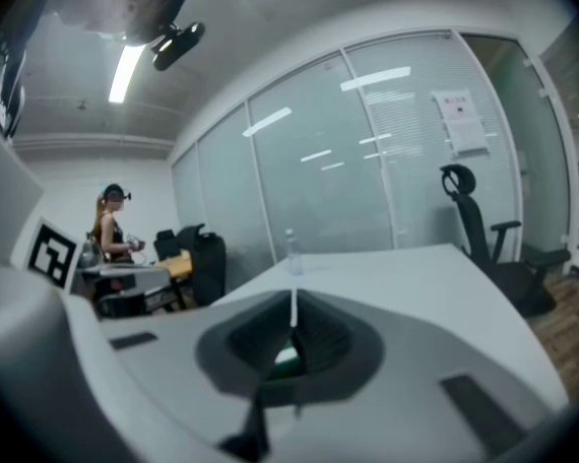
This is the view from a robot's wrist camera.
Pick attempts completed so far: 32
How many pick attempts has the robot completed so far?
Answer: The robot has completed 32 pick attempts so far.
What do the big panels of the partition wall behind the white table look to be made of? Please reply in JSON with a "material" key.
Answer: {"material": "glass"}
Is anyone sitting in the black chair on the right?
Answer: No, it's empty.
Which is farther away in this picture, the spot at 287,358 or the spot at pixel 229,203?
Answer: spot at pixel 229,203
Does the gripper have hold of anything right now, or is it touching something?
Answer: Nothing that can be clearly seen.
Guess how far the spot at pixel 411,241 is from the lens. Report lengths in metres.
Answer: 0.91
